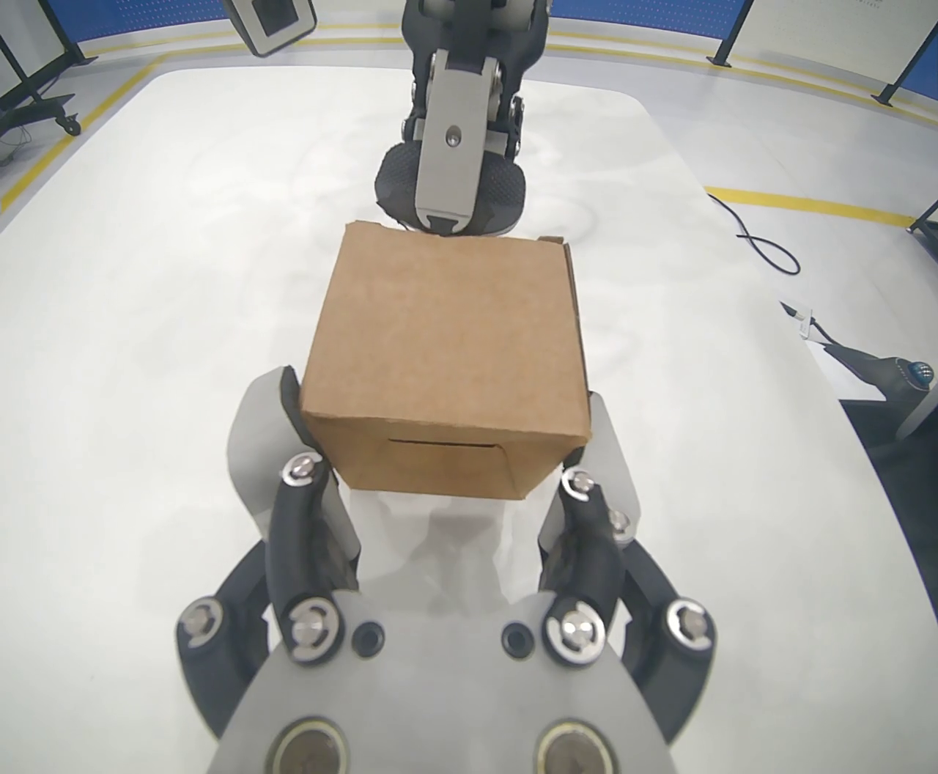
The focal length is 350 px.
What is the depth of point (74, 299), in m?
0.206
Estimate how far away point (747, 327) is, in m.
0.226
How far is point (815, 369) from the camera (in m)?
0.212
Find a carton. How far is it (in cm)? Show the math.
Location: (447, 346)
Edges: (311, 350), (585, 377)
Apparent size = √((585 - 311)² + (377 - 350)²) = 275 px
Physical size ≈ 7.8 cm
Depth = focal length × physical size / apparent size = 350 × 7.8 / 275 = 9.9 cm
